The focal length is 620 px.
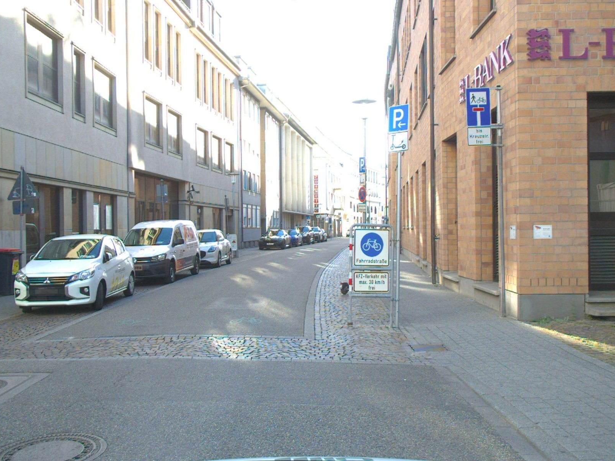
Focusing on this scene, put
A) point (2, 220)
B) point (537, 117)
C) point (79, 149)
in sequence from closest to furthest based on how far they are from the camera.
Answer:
point (537, 117), point (2, 220), point (79, 149)

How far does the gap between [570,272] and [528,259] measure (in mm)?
693

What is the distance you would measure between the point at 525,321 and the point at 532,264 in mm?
909

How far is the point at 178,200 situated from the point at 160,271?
1561 cm

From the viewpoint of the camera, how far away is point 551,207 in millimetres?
10229

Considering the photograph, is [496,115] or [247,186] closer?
[496,115]

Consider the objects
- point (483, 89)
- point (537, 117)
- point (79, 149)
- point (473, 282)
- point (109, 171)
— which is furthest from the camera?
point (109, 171)

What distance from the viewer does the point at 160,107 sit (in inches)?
1137

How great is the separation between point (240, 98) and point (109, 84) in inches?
871

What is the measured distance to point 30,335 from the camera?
9738mm

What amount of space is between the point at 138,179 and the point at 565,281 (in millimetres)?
20777

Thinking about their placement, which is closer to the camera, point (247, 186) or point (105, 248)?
point (105, 248)

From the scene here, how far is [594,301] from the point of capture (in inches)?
403

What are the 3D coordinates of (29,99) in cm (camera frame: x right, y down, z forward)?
(-751, -338, 1657)

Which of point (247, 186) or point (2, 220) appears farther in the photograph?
point (247, 186)

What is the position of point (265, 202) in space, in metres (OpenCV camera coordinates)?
(-3.67, -2.36, 54.29)

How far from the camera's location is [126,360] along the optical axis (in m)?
7.21

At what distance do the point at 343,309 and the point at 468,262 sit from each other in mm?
3229

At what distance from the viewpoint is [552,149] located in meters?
10.2

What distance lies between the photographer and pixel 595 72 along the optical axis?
10196 mm

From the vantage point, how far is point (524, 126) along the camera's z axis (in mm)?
10223

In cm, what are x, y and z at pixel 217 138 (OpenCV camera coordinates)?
(-577, -560, 3966)

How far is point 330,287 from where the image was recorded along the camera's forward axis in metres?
16.3
